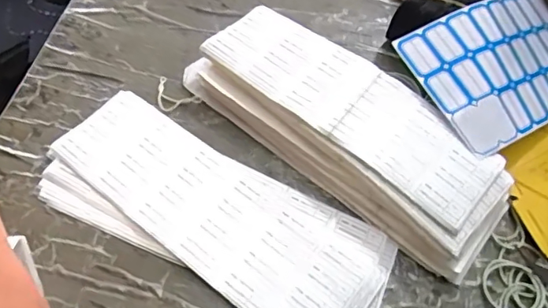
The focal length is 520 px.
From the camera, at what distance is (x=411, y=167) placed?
38.5cm

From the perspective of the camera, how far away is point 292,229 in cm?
39.4

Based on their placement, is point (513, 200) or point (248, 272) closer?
point (248, 272)

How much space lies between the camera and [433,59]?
0.426 meters

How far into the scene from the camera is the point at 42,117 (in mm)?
435

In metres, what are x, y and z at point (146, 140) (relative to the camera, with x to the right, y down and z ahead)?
(-0.104, -0.012, 0.425)

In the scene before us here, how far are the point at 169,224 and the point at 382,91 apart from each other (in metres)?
0.199

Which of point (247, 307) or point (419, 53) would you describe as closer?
point (247, 307)

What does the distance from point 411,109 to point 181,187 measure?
0.192 metres

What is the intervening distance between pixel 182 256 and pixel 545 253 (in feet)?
0.883

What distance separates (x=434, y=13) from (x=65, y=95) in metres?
0.332

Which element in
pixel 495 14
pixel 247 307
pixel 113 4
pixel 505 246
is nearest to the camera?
pixel 247 307

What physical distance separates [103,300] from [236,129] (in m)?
0.169

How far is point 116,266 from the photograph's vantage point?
14.89 inches

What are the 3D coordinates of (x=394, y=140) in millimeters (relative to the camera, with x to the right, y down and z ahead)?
(92, -11, 393)

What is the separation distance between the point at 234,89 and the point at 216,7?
4.83 inches

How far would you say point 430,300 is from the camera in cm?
38.1

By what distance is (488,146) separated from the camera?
1.312 ft

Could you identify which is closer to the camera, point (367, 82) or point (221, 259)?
point (221, 259)

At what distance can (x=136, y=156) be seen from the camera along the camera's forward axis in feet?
1.367

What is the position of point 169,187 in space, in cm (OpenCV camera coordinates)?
(-8.1, 2.5, 40.7)

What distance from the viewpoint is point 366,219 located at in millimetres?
407

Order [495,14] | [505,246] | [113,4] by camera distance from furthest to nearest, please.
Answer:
[113,4] > [495,14] > [505,246]
